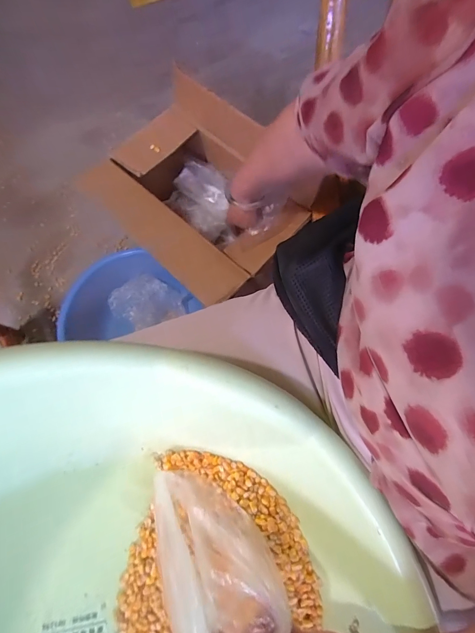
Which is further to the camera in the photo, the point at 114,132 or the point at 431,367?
the point at 114,132

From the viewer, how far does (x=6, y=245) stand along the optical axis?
1013 millimetres

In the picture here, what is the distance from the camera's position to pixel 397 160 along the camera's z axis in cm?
18.4

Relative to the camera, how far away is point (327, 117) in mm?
250

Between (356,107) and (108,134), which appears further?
(108,134)

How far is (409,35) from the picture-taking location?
15.7 centimetres

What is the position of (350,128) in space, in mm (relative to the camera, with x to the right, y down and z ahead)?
(86, -142, 231)

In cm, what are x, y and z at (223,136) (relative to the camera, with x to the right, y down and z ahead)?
(-1.9, -33.8, 60.3)

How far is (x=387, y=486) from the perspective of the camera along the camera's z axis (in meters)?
0.288

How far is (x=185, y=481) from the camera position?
1.373ft

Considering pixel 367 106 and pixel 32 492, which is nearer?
pixel 367 106

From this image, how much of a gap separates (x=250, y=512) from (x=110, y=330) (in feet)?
1.996

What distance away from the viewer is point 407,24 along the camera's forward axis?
6.06 inches

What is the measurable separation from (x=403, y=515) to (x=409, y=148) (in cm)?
30.4

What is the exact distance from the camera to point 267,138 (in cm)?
40.9

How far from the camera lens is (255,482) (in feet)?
1.305

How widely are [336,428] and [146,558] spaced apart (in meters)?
0.268

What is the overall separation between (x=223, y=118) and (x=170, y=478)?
560 mm

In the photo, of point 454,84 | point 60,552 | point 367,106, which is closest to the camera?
point 454,84

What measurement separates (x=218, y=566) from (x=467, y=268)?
13.00 inches

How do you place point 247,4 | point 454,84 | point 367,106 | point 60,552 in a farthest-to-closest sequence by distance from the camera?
1. point 247,4
2. point 60,552
3. point 367,106
4. point 454,84

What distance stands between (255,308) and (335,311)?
0.326 feet

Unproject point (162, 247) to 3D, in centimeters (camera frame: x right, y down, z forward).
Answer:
(-12.2, -12.2, 58.2)
